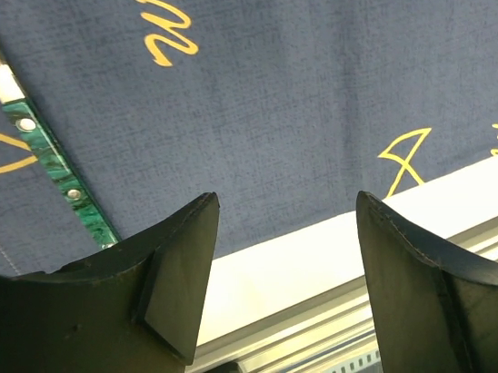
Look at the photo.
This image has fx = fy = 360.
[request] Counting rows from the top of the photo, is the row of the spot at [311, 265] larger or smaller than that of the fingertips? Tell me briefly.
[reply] The row number is larger for the spot at [311, 265].
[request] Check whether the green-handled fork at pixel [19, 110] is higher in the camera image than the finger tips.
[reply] Yes.
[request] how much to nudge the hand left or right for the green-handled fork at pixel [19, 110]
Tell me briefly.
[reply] Around 13.1 centimetres to the left.
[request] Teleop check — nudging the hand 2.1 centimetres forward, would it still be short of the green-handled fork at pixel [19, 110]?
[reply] Yes.
